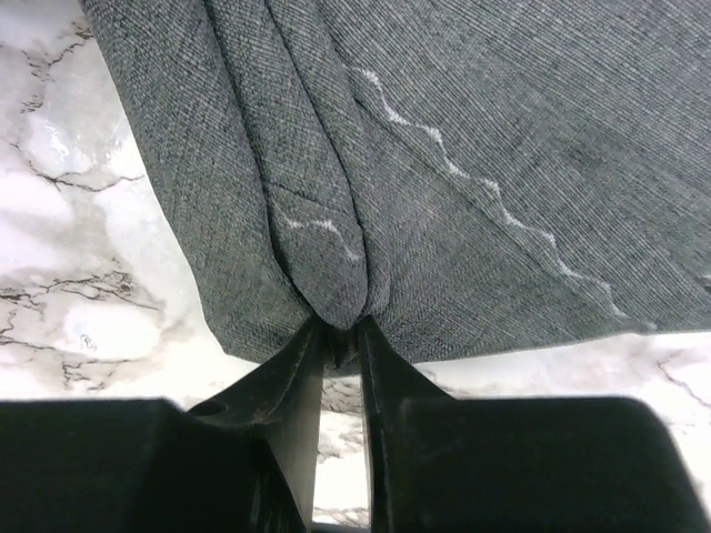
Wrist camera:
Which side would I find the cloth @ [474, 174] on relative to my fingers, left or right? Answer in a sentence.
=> To reach the cloth @ [474, 174], the hand has to go right.
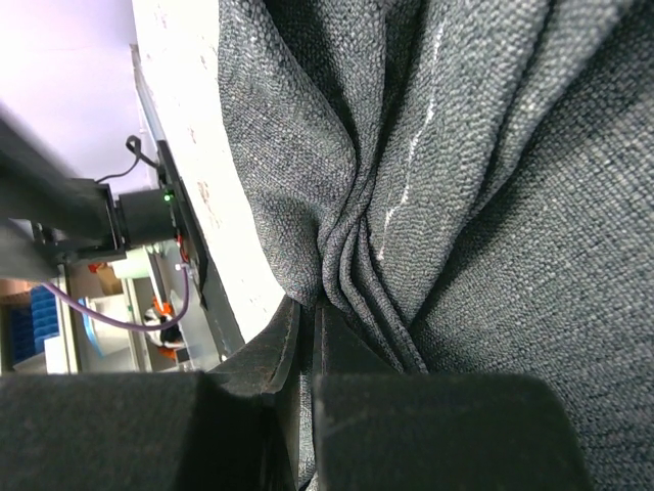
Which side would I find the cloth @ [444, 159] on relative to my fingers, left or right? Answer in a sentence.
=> To reach the cloth @ [444, 159], the hand has to go right.
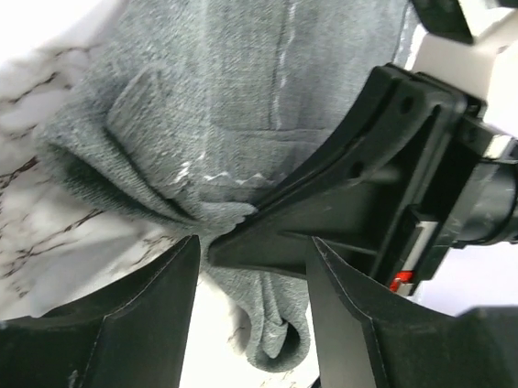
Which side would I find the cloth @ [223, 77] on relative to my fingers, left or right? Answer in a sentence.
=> To reach the cloth @ [223, 77], the hand has to go left.
